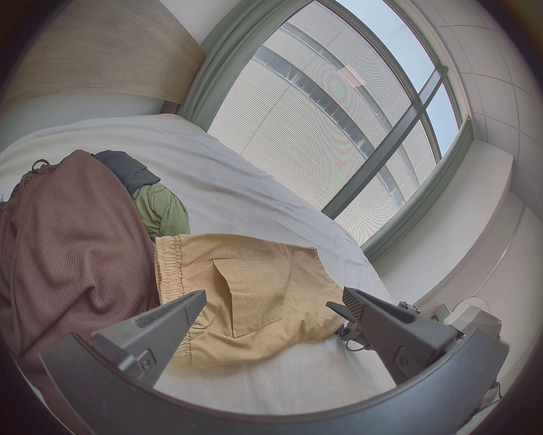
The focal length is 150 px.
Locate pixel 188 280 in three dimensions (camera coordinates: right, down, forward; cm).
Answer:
(-10.6, 8.0, 16.4)

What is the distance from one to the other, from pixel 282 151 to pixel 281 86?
20.64 inches

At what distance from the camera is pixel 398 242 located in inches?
61.19

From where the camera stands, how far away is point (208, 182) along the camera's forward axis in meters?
0.423

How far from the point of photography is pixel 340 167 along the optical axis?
4.215 feet

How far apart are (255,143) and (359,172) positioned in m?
1.039

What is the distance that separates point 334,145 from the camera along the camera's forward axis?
1.165 metres

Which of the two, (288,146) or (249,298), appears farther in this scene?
(288,146)

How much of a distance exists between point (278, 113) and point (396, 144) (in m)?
1.148

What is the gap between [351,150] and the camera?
3.926 feet

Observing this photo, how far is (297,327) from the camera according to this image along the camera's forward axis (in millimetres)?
215

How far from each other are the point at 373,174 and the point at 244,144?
3.954 feet

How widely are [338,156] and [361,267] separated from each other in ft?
3.174

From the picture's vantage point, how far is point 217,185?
448 mm

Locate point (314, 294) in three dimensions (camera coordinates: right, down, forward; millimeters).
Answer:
(115, 200, 350)

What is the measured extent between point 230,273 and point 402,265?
216.2 cm

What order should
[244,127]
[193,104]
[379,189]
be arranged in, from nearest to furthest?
1. [193,104]
2. [244,127]
3. [379,189]

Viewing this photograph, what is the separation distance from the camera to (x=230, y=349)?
128 millimetres

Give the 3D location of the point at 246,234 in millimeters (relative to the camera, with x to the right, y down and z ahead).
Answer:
(-64, 41, 372)

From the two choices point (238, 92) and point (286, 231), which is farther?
point (238, 92)

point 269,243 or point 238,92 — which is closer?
point 269,243

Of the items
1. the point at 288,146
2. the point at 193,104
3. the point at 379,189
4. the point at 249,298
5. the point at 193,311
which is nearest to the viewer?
the point at 193,311

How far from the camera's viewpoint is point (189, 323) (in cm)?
6.5
